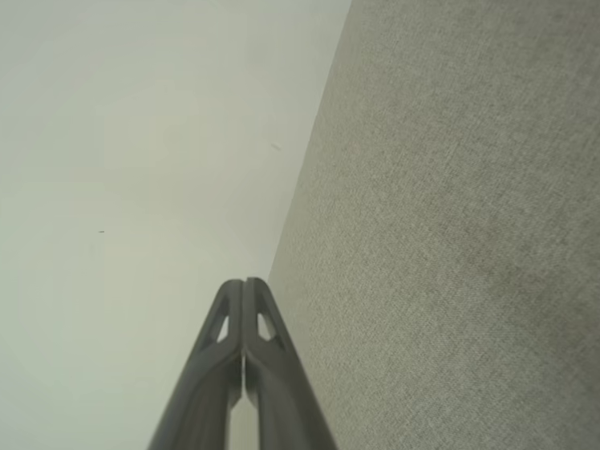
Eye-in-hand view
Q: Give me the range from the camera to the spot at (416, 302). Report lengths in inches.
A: 8.5
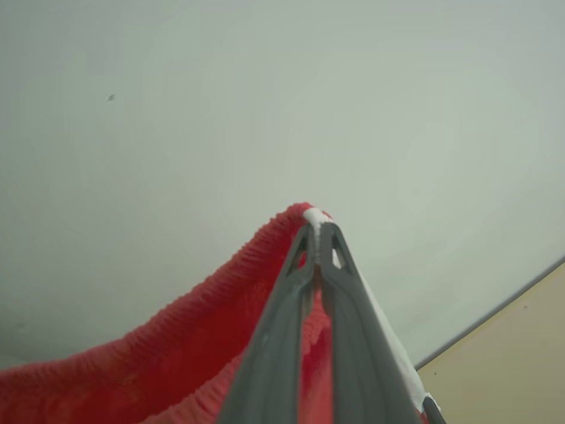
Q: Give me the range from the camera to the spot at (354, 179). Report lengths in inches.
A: 18.4
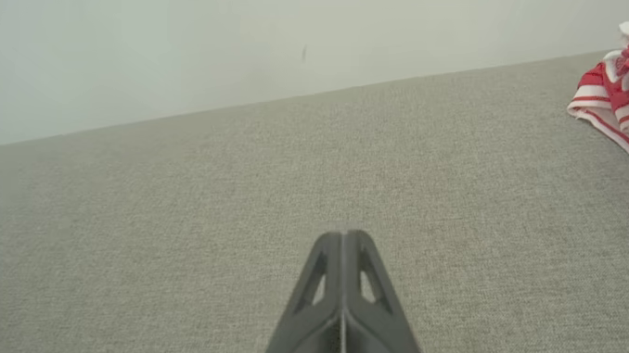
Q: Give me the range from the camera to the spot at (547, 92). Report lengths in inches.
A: 14.1
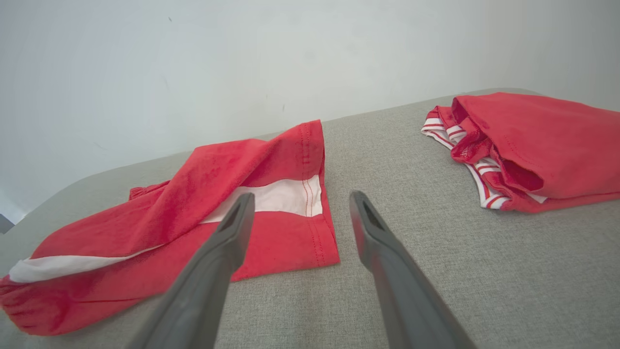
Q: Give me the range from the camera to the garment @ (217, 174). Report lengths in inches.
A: 9.0
